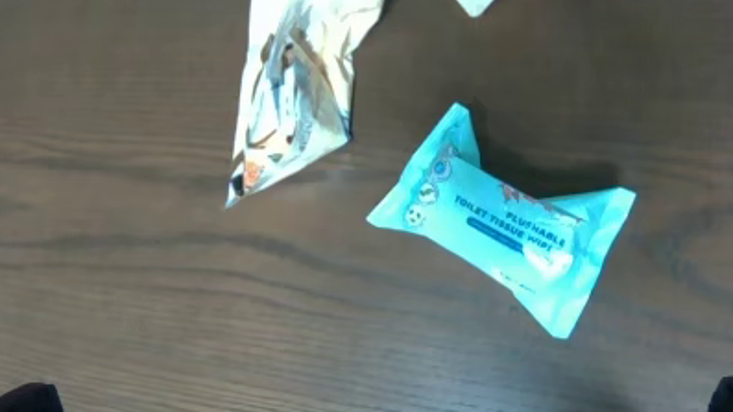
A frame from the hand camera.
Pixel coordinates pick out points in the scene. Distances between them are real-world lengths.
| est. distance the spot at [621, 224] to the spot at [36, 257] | 415 mm |
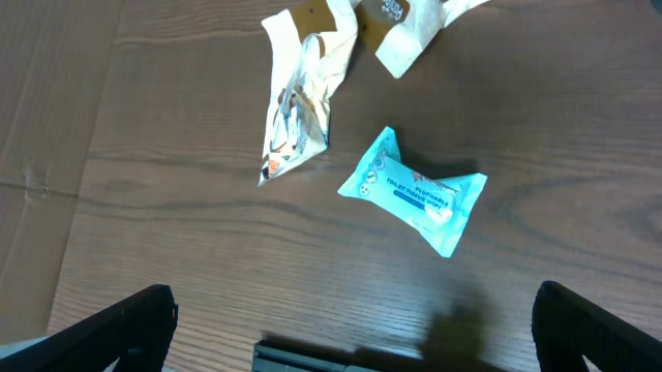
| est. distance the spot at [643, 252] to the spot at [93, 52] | 735 mm |
